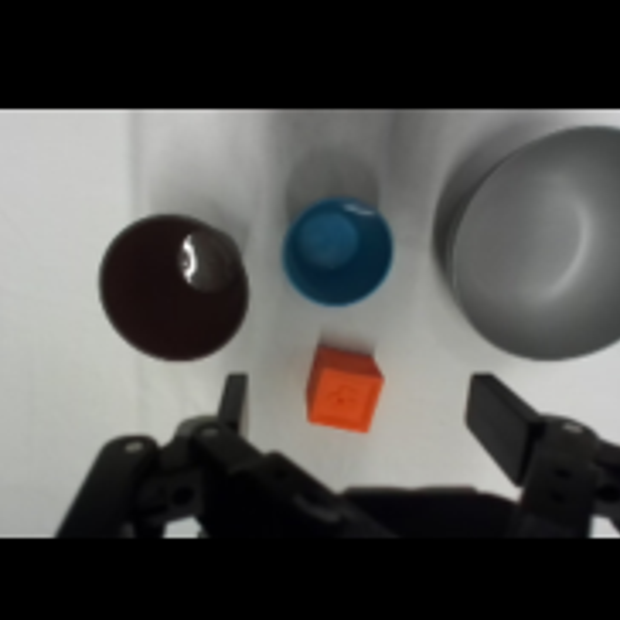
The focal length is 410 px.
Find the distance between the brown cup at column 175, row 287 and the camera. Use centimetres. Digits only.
35.0
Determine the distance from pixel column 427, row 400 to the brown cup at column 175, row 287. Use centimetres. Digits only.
26.3
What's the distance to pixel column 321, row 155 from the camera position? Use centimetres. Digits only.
35.1
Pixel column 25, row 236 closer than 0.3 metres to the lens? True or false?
false
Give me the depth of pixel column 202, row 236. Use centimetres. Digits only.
36.1
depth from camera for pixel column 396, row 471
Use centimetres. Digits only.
43.0
